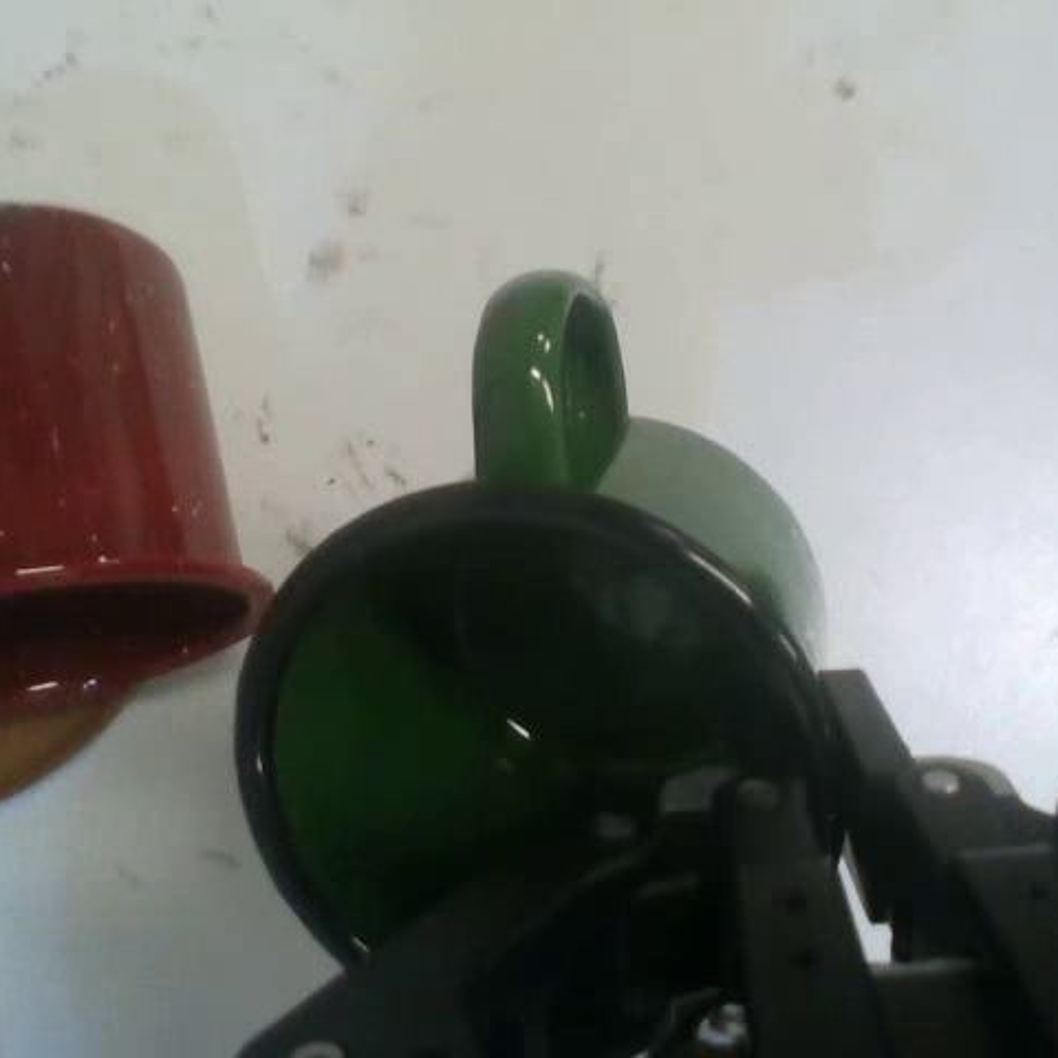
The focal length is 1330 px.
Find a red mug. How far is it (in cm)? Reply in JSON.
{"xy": [20, 422], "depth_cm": 26.5}
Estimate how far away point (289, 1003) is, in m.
0.365
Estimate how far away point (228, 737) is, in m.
0.377
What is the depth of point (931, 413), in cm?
39.1
